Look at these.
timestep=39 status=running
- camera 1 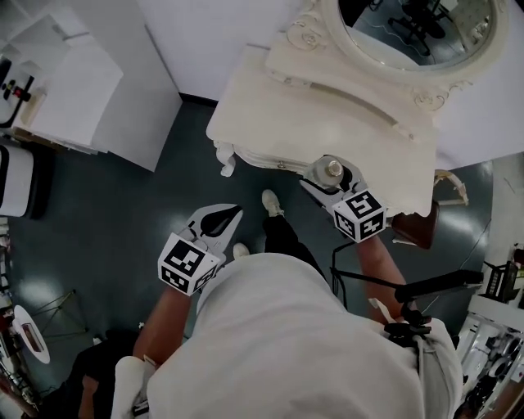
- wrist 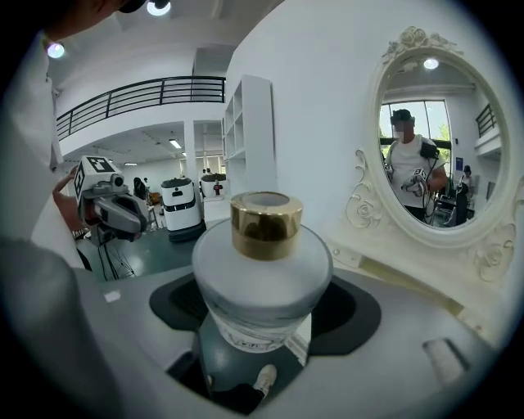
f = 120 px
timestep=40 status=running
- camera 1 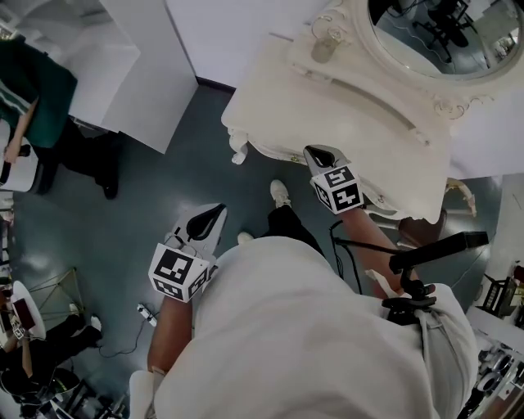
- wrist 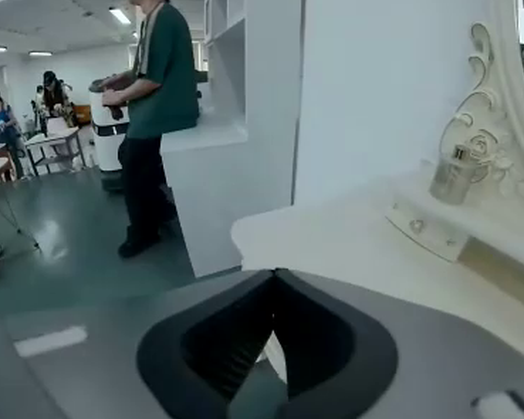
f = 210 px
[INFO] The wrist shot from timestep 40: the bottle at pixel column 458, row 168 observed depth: 30.1 centimeters
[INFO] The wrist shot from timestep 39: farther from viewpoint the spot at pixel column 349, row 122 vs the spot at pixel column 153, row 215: The spot at pixel column 153, row 215
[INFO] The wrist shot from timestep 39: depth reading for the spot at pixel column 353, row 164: 46.7 centimeters
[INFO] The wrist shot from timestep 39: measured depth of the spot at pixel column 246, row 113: 88.4 centimeters
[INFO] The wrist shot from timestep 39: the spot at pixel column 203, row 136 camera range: 375.0 centimeters
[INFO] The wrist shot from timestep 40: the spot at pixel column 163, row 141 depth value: 95.2 centimeters
